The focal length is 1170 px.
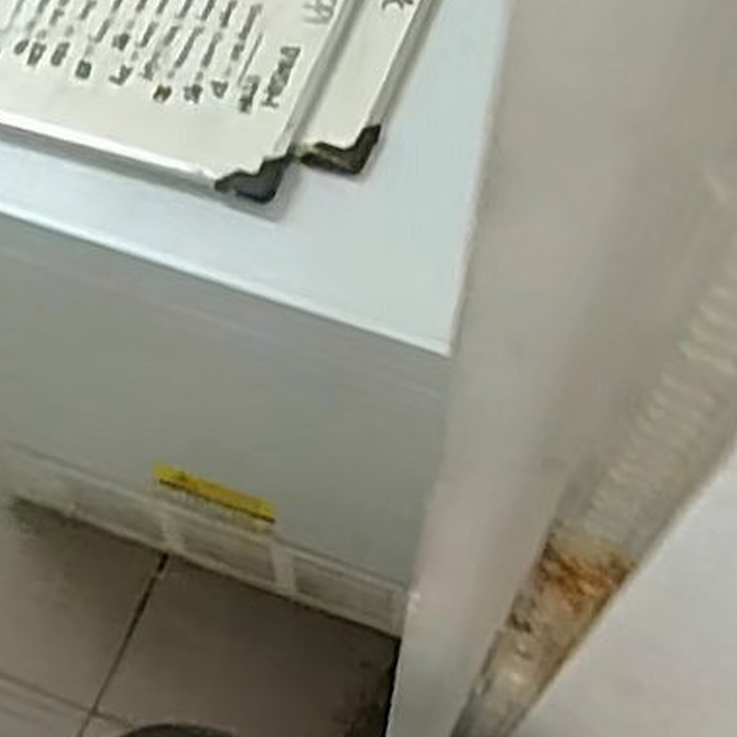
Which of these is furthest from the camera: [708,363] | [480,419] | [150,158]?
[150,158]

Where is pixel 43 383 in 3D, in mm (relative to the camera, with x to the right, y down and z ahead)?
(-419, 17, 1532)

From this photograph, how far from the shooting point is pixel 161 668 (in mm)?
1458

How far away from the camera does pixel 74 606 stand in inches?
58.49

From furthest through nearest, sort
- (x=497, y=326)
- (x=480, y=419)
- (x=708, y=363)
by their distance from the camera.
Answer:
(x=480, y=419) → (x=497, y=326) → (x=708, y=363)

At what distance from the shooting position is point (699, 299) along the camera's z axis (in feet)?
0.706

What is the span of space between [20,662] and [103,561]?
0.148 m

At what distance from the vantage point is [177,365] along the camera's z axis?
4.741ft

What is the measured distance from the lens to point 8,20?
2.701 feet

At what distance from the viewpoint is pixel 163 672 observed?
1.456 meters

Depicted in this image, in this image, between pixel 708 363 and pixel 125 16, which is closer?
pixel 708 363

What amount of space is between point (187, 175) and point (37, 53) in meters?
0.149

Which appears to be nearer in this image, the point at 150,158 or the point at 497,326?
the point at 497,326

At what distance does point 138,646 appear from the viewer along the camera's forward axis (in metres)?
1.472

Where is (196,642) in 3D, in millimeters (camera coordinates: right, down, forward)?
(-208, 332, 1466)

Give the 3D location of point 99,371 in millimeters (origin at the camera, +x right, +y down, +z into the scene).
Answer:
(-339, 2, 1495)

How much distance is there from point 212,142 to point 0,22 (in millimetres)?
184

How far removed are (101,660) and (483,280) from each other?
1298 millimetres

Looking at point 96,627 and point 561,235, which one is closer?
point 561,235

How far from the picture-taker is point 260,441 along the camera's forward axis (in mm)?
1404

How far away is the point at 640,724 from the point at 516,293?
0.344 meters

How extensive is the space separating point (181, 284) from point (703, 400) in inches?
49.04

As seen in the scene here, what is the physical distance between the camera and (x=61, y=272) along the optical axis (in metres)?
1.526
